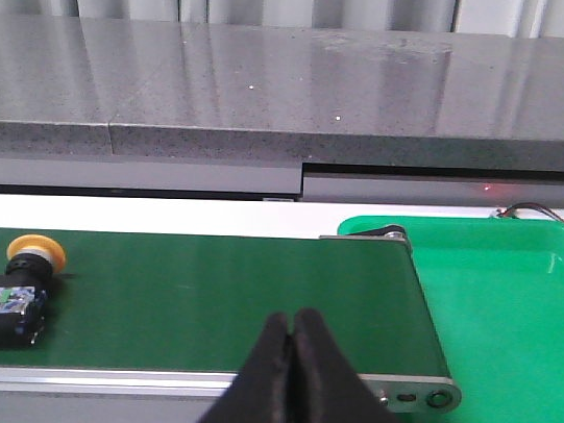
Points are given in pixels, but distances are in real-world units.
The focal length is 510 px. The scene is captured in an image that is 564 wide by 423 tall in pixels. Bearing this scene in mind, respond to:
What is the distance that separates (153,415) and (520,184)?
495mm

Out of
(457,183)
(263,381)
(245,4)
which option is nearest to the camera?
(263,381)

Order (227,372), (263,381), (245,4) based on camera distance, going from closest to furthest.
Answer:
(263,381)
(227,372)
(245,4)

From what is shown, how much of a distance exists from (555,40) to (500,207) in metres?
0.65

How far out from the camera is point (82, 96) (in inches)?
26.30

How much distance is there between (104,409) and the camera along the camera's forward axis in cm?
36.7

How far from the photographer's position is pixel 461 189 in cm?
63.0

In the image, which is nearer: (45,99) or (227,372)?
(227,372)

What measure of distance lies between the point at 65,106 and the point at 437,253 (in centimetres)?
46.9

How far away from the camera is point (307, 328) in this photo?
0.332 ft

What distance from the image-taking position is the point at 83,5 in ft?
3.60

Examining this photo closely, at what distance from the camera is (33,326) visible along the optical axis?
33.6cm

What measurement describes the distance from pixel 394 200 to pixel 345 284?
0.28 m

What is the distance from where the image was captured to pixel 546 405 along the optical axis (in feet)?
1.23

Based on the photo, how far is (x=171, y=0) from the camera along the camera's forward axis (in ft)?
3.56

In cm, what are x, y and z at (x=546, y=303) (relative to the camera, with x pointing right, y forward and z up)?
(24.7, 47.9, -8.6)

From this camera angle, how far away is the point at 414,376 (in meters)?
0.31

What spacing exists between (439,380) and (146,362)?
0.18m

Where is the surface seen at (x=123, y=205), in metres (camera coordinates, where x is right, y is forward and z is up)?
(-0.189, 0.619, 0.007)

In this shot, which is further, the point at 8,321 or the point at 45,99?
the point at 45,99

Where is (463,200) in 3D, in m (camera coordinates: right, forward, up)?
(0.226, 0.638, 0.014)

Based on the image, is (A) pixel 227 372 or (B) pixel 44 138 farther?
(B) pixel 44 138

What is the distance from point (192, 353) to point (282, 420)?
26.9 cm
